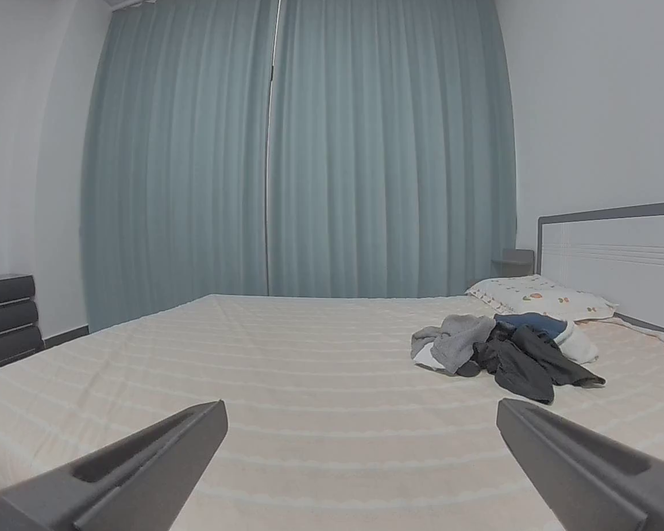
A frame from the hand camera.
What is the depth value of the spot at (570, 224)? Approximately 119.2 centimetres.
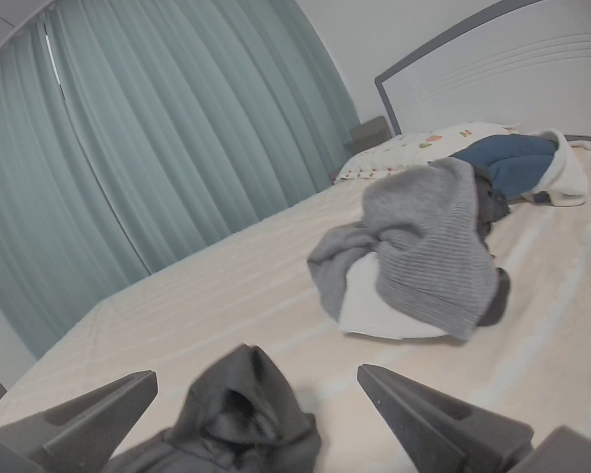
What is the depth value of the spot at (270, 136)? Approximately 129.1 centimetres.
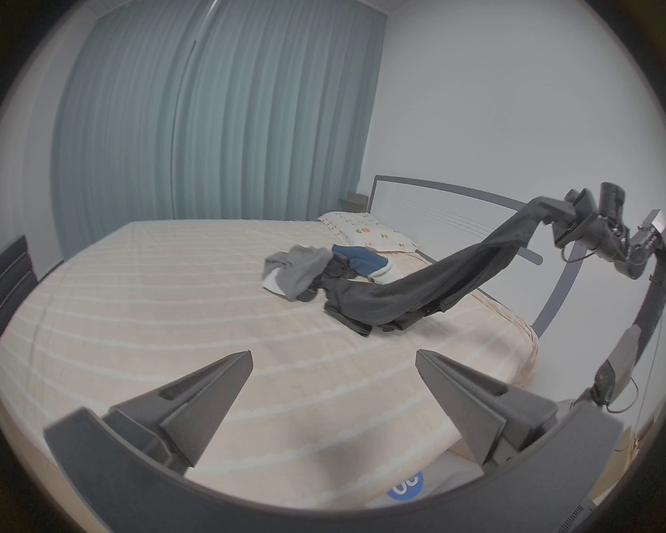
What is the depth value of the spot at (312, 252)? Approximately 55.7 centimetres.
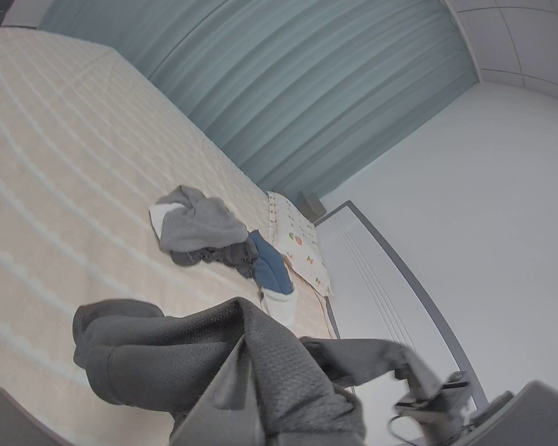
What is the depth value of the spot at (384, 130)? Approximately 150.2 centimetres.
